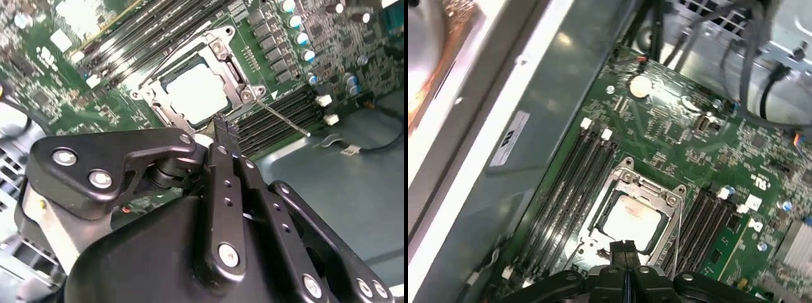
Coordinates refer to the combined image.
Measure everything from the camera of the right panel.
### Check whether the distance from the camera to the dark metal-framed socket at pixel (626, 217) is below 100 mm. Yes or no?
No.

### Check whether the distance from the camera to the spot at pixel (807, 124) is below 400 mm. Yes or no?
Yes.

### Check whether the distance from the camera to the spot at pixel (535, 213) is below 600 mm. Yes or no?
Yes.

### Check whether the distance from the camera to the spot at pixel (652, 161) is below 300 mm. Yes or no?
Yes.

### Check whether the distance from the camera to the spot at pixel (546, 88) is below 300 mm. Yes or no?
Yes.

